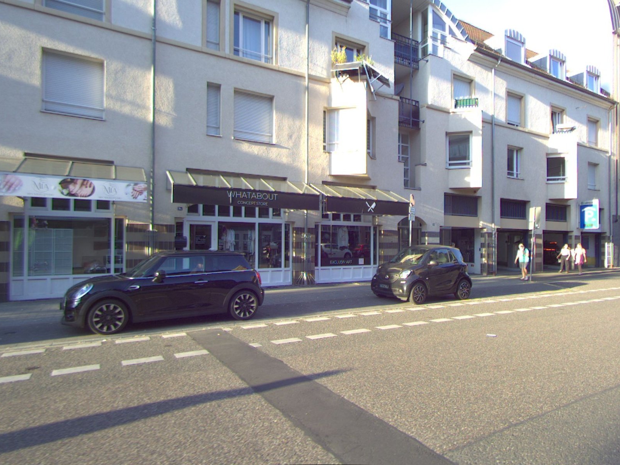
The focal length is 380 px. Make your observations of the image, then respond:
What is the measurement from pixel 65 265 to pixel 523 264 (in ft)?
57.3

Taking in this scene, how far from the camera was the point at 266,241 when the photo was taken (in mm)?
14274

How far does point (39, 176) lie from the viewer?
30.5ft

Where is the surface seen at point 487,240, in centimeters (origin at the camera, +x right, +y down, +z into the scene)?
(888, 37, 1870)

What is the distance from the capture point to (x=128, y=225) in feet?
37.1

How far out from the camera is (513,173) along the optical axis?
2043cm

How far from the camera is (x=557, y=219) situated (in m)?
24.9

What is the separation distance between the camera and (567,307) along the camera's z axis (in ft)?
29.5

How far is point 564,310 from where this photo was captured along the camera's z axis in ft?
27.8

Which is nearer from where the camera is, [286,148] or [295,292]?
[295,292]

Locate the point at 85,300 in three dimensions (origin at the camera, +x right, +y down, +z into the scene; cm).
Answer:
(-389, 114, 683)

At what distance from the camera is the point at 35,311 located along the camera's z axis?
28.5 feet

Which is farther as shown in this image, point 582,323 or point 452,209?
point 452,209

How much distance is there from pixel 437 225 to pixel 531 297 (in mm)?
8570

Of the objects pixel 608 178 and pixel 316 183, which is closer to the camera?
pixel 316 183

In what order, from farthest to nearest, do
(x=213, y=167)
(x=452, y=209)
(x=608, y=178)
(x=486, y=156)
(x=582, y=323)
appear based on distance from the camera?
(x=608, y=178) → (x=452, y=209) → (x=486, y=156) → (x=213, y=167) → (x=582, y=323)

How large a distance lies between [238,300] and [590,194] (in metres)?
25.1

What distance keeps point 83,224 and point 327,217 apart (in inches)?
315

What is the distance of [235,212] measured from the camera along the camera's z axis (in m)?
13.1

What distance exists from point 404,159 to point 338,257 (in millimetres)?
6621

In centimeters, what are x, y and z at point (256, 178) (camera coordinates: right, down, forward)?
(-180, -177, 1311)

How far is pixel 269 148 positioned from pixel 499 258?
68.1 feet

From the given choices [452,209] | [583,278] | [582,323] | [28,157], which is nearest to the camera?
[582,323]
